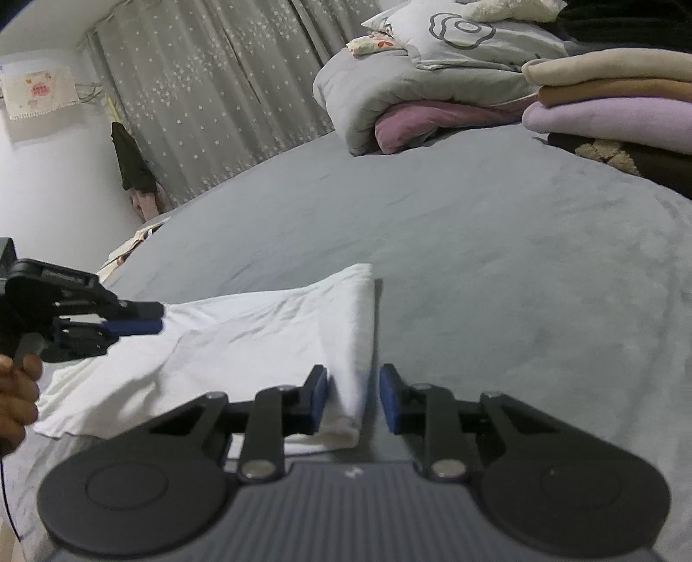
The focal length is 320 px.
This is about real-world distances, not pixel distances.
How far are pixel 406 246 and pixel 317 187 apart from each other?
35.4cm

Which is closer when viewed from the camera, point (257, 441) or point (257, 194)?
point (257, 441)

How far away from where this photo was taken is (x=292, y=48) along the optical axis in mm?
1872

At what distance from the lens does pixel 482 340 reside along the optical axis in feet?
0.51

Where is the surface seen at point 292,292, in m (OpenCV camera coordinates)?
(-0.049, -0.005, 0.257)

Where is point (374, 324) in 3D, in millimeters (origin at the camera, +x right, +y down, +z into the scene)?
(13, 16, 200)

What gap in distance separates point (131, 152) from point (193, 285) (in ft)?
8.59

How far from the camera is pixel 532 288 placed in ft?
0.54

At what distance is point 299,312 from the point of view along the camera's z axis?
0.23m

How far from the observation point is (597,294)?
13.8 centimetres

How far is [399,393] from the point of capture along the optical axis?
10.1 cm

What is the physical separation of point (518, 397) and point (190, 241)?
72.6 centimetres

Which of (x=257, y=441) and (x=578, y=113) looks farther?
(x=578, y=113)

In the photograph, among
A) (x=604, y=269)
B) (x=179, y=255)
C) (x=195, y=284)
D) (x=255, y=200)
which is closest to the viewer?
(x=604, y=269)

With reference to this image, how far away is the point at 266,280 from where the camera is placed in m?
0.32

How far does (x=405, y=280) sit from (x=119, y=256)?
1425 mm

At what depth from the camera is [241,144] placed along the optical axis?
229.1cm

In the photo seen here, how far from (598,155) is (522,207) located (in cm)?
16.2

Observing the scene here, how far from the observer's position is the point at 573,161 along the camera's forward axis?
0.895ft

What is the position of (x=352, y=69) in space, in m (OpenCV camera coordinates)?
(-0.002, -0.536, 0.614)

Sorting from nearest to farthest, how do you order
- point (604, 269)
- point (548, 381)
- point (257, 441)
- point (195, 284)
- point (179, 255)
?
1. point (257, 441)
2. point (548, 381)
3. point (604, 269)
4. point (195, 284)
5. point (179, 255)

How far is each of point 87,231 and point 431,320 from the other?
8.445 ft
